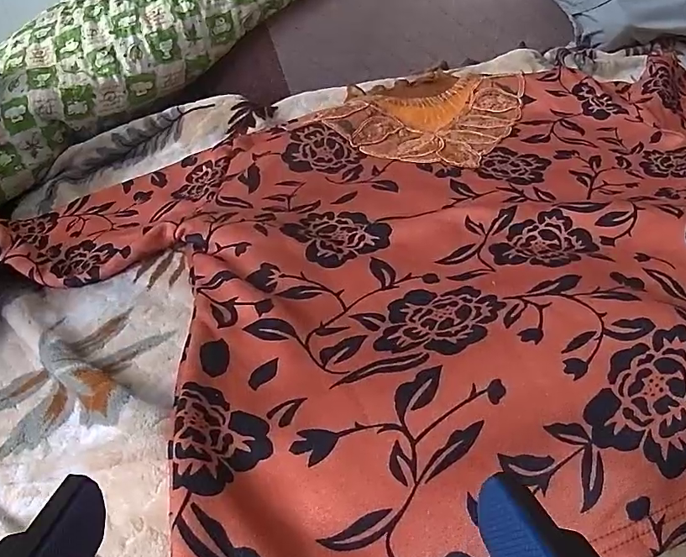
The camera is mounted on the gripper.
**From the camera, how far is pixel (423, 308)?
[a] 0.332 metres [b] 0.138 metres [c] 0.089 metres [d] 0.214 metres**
a

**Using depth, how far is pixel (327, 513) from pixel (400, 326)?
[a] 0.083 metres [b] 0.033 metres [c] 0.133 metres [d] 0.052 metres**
c

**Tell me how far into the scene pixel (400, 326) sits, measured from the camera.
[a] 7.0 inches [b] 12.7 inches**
b

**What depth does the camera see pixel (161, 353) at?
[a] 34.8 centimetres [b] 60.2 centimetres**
a

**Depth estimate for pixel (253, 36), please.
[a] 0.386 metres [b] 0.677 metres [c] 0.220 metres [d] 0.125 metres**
b

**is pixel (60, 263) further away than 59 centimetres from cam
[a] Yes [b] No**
b

